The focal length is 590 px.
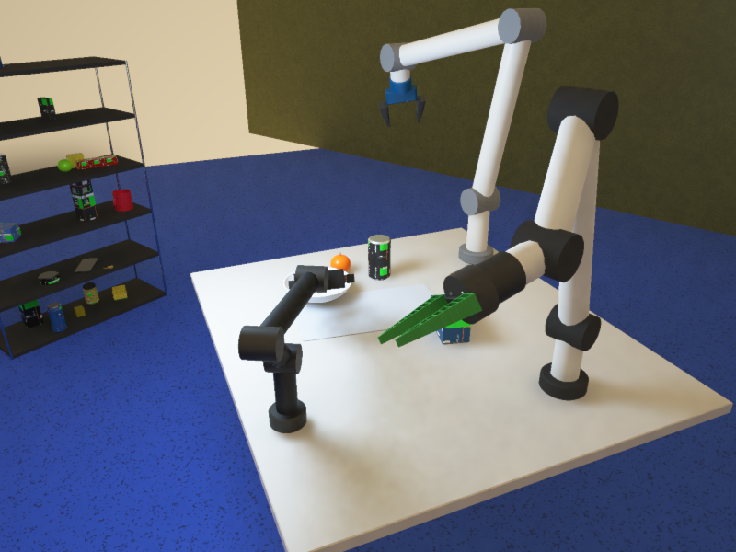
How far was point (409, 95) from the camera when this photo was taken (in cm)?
195.1

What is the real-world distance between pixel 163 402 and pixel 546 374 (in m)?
1.661

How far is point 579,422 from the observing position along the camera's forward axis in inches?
46.00

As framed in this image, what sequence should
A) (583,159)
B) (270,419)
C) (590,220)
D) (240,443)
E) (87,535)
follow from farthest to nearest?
(240,443), (87,535), (270,419), (590,220), (583,159)

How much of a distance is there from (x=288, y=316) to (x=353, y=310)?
1.803 feet

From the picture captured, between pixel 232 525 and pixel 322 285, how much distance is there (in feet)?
3.344

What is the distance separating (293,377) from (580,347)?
0.566 meters

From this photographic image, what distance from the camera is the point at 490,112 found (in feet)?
5.332

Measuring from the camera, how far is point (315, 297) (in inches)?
61.05

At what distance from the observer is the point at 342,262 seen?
5.723 ft

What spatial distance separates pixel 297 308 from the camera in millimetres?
1077

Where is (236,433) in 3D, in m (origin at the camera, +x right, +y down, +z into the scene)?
(-0.488, 0.587, 2.197)

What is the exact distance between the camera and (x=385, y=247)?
169.2 cm

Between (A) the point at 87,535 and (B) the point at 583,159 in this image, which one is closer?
(B) the point at 583,159

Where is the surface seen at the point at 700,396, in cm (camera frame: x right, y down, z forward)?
(69.9, 25.4, 124.0)

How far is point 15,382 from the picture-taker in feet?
8.171

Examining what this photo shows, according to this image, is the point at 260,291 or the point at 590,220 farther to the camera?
the point at 260,291
